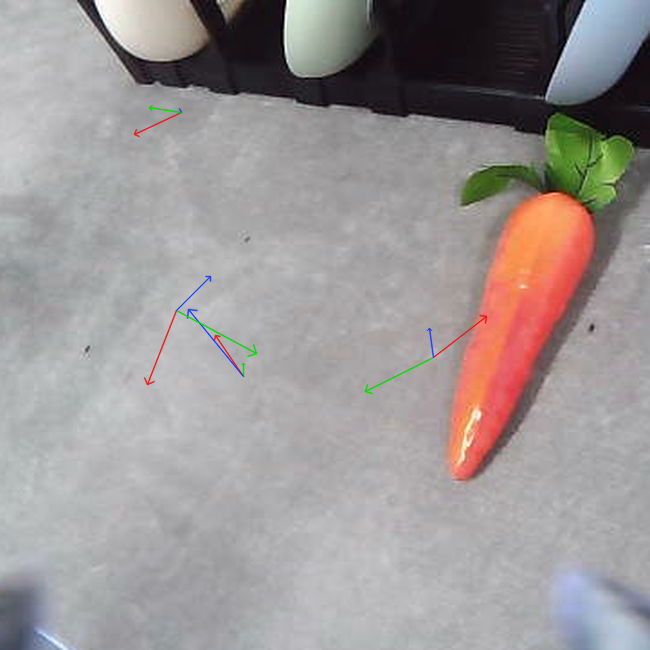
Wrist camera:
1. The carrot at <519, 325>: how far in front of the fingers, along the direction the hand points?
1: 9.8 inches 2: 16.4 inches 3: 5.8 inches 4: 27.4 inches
1
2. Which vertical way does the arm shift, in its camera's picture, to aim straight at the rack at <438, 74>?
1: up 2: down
1
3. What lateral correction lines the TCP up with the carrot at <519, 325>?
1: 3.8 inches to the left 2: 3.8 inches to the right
2
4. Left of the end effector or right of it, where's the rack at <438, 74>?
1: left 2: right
2
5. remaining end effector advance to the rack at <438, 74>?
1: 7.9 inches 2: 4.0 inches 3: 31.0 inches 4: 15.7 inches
4
